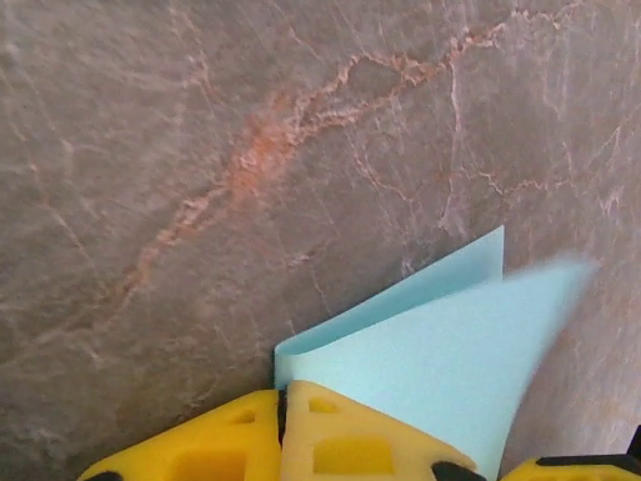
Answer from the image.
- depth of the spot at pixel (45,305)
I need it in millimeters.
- About 60 millimetres.
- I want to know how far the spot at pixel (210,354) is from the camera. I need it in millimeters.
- About 81 millimetres.
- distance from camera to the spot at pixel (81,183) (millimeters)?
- About 61 millimetres.
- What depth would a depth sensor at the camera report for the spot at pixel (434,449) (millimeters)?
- About 68 millimetres.
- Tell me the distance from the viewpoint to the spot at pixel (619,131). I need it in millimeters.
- About 220 millimetres.
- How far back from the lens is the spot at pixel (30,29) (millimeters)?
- About 53 millimetres.
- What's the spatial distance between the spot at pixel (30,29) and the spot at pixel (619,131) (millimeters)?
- About 234 millimetres.
